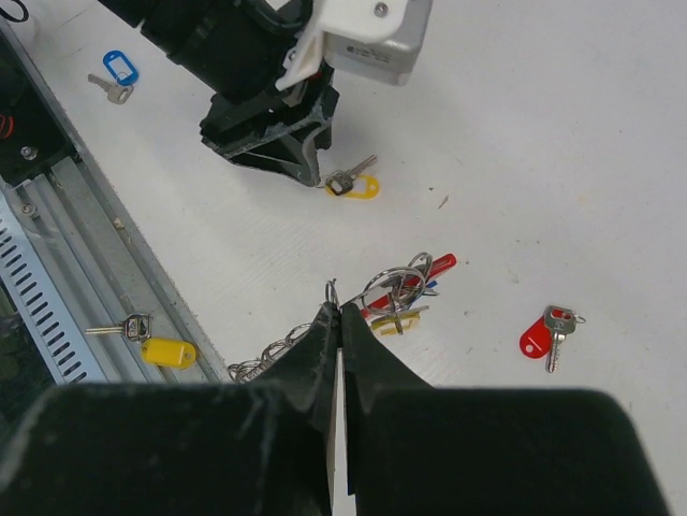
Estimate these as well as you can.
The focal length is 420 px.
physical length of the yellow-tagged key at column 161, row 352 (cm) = 4.7
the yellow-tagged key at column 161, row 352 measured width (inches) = 0.8
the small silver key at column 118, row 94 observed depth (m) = 0.414
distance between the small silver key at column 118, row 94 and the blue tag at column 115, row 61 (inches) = 1.5
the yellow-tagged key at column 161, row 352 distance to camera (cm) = 35.1
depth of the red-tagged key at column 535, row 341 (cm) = 33.3
